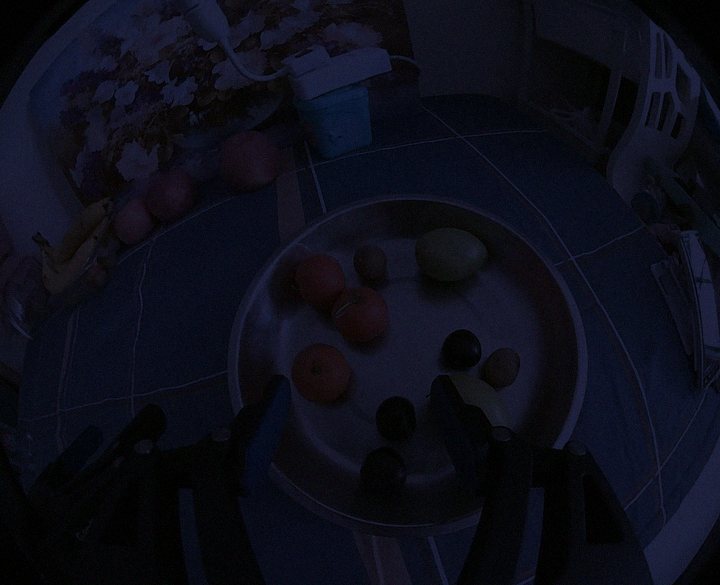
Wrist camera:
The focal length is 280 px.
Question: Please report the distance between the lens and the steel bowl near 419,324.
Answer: 18.7 centimeters.

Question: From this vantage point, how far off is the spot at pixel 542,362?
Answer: 15.1 centimeters.

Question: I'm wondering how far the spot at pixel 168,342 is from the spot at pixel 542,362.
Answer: 30.4 centimeters.

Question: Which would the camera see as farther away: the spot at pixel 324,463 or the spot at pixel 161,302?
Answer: The spot at pixel 161,302.

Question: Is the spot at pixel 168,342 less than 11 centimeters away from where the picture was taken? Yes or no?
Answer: No.

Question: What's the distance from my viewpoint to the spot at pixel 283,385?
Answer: 10.5 centimeters.

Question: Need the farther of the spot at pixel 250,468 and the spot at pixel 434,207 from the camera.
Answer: The spot at pixel 434,207.

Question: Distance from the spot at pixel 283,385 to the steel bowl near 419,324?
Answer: 11.1 centimeters.

